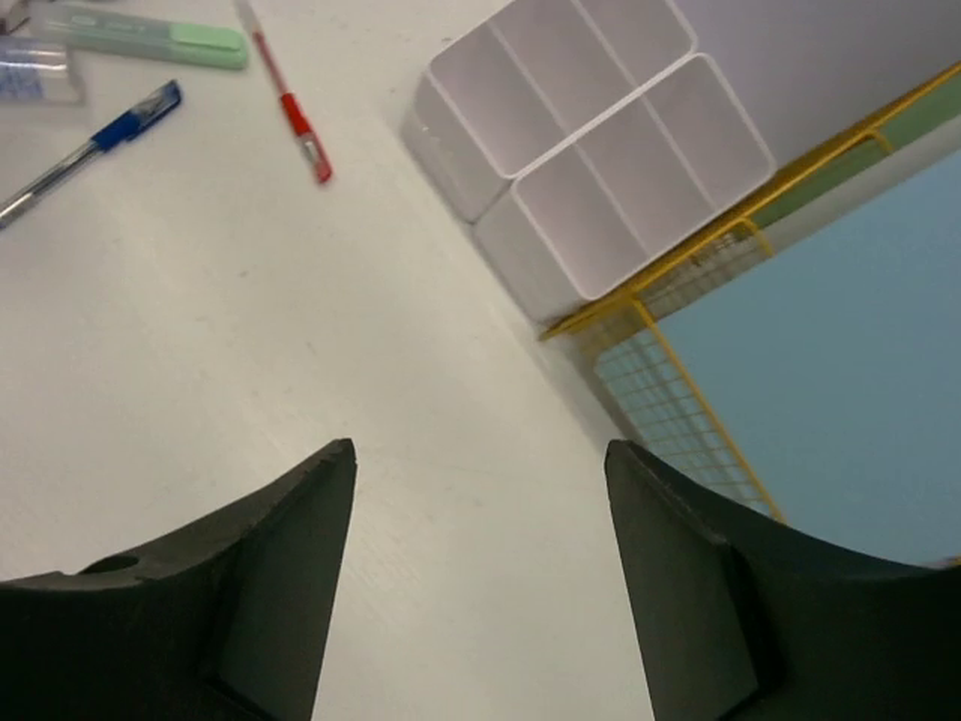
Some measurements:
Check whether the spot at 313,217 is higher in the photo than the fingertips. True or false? true
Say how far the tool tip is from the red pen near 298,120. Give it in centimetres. approx. 33.8 centimetres
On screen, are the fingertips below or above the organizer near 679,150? below
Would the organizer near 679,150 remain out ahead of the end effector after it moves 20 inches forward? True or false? false
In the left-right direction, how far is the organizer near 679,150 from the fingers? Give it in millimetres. right: 132 millimetres
